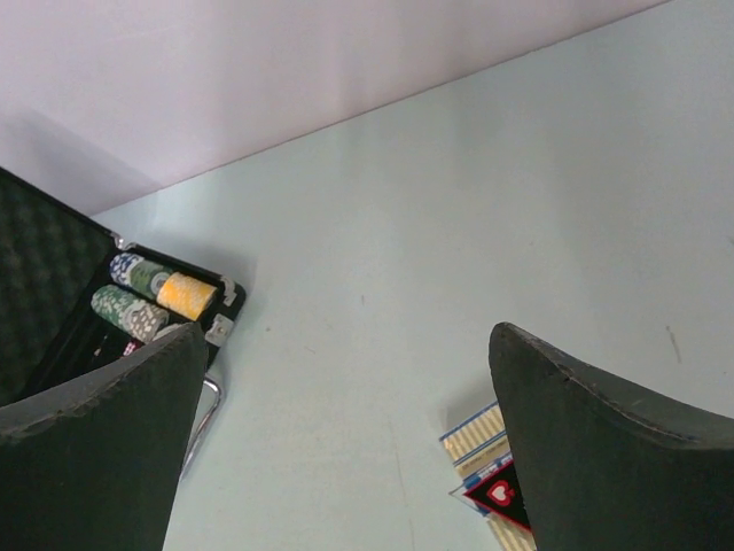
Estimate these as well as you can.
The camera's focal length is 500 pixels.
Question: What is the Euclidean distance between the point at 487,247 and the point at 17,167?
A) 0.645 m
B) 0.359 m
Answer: A) 0.645 m

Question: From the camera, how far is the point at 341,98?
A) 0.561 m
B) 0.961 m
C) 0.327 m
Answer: A) 0.561 m

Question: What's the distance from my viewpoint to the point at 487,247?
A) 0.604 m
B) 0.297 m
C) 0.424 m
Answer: C) 0.424 m

